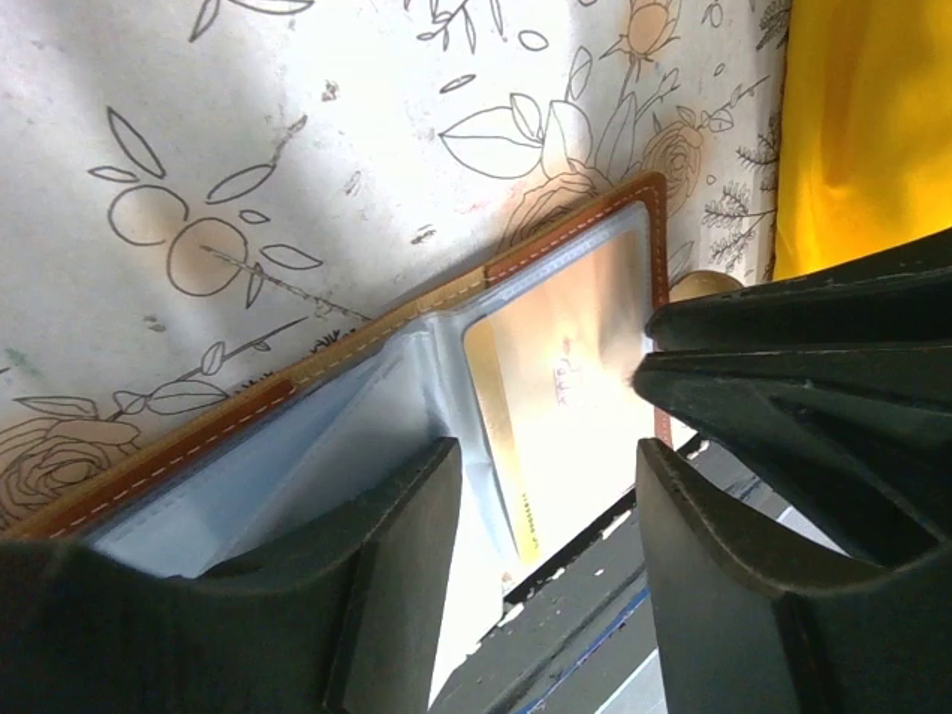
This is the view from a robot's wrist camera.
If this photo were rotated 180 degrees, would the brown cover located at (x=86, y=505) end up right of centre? Yes
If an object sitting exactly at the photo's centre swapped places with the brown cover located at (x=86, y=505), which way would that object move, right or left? Left
